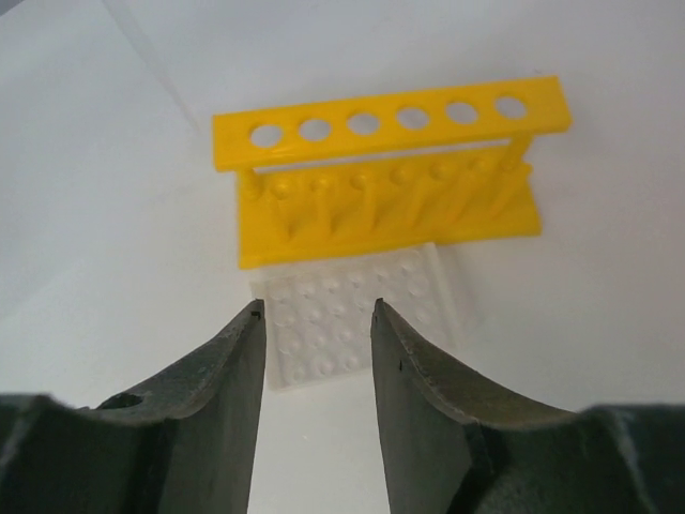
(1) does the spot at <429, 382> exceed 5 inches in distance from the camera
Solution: No.
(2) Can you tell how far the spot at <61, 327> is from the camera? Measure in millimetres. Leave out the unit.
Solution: 343
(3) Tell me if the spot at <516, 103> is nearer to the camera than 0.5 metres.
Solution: Yes.
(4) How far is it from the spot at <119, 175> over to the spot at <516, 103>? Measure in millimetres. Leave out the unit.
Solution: 319
